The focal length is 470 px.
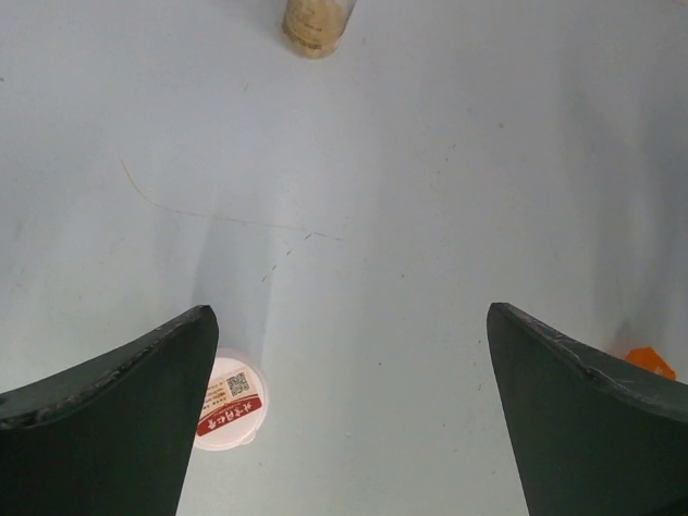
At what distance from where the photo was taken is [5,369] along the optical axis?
0.279 meters

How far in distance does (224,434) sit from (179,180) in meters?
0.175

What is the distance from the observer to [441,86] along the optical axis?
421 millimetres

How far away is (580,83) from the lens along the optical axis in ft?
1.552

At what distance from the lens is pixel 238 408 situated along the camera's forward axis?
0.289m

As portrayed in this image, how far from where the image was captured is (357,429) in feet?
1.072

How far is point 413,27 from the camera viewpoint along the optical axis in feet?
1.405

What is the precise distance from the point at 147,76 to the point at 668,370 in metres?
0.481

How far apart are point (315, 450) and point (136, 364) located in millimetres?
244

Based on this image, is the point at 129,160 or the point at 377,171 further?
the point at 377,171

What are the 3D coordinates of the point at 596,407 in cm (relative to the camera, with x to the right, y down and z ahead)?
(4.5, 2.7, 8.1)

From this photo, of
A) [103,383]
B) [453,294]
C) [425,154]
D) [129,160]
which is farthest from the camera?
[425,154]

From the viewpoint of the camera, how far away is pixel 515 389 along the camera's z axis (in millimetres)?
123

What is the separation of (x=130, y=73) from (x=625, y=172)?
456 mm

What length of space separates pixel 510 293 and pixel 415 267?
88 millimetres

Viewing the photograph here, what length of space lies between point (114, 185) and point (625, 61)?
0.525 m

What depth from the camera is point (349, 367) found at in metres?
0.336

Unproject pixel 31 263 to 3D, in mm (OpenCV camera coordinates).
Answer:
(-196, 4, 296)

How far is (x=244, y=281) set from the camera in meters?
0.330

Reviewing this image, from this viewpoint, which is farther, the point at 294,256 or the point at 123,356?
the point at 294,256

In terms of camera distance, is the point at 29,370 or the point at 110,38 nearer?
the point at 29,370

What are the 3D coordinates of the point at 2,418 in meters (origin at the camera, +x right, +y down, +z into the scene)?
(-0.046, 0.022, 0.064)

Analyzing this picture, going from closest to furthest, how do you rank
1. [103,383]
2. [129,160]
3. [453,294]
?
[103,383], [129,160], [453,294]
